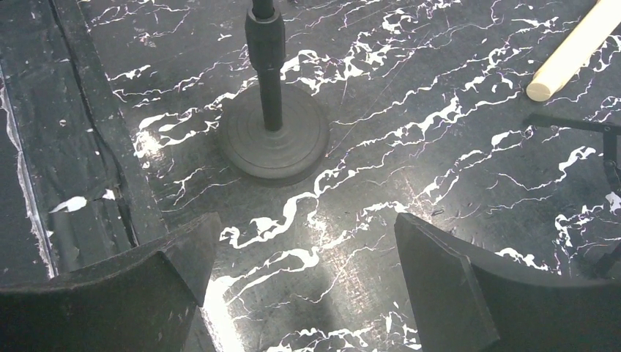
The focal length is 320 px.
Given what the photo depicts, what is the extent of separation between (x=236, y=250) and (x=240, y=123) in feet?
0.385

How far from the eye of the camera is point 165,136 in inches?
12.36

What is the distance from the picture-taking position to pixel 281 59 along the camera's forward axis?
209mm

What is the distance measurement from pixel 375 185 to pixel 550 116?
206 millimetres

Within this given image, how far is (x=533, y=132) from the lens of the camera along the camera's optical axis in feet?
1.123

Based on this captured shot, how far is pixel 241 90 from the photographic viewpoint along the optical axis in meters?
0.338

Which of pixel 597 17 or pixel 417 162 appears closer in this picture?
pixel 417 162

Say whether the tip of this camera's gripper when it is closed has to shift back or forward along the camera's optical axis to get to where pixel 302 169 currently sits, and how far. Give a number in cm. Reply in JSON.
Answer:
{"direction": "forward", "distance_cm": 14.5}

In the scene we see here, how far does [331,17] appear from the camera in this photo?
0.380 m

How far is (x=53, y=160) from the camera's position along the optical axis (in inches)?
11.81

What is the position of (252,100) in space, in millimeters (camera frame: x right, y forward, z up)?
(-58, 311, 77)

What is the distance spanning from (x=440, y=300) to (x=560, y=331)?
0.146ft

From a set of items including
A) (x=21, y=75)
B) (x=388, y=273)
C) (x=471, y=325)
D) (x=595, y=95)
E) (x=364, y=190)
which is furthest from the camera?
(x=595, y=95)

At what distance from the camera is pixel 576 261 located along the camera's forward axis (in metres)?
0.296

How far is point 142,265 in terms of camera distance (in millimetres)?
85

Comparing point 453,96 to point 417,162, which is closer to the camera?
point 417,162

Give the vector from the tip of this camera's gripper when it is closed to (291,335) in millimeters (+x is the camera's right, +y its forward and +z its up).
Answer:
(-14, 110, -109)

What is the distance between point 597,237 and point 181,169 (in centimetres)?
40.8

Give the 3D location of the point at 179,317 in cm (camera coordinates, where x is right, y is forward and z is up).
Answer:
(-4.3, 10.3, -4.5)

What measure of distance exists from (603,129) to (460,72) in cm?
14.6

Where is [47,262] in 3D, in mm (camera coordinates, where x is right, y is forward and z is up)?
(-223, 265, -70)

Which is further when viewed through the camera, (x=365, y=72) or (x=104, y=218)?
(x=365, y=72)

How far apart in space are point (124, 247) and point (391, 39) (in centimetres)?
35.6

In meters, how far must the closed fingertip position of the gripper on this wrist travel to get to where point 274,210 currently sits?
0.149

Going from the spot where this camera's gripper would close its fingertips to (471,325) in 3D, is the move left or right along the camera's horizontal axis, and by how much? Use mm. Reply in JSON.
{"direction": "right", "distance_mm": 43}

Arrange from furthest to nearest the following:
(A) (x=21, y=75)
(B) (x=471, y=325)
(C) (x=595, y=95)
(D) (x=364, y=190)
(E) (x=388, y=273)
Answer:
(C) (x=595, y=95), (A) (x=21, y=75), (D) (x=364, y=190), (E) (x=388, y=273), (B) (x=471, y=325)

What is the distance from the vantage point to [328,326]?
26.3 cm
